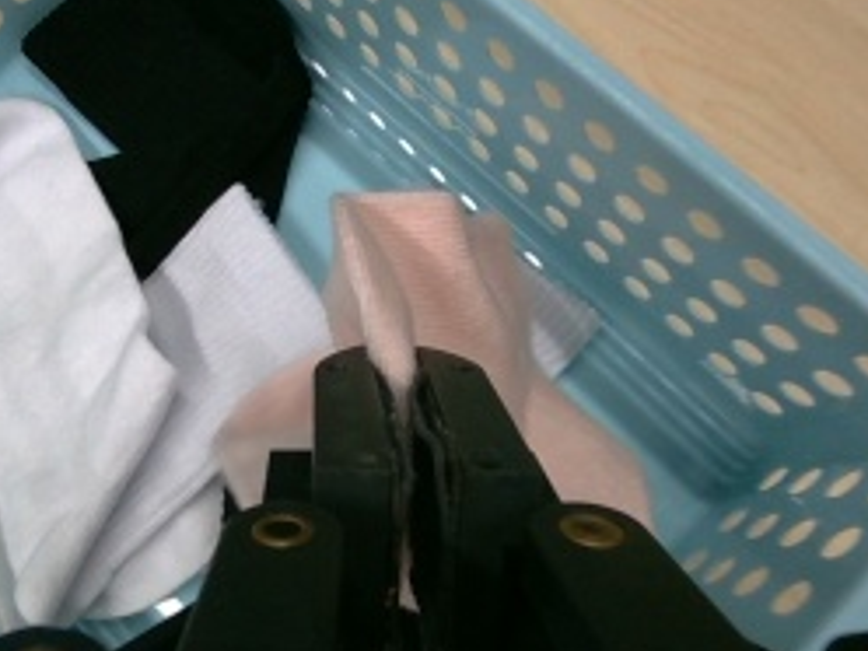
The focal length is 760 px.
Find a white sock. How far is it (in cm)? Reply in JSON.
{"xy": [19, 348], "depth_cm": 23.2}
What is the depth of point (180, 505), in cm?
21.5
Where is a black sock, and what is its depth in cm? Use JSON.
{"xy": [180, 64], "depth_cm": 25.3}
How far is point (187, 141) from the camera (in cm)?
24.2
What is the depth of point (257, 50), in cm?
24.7
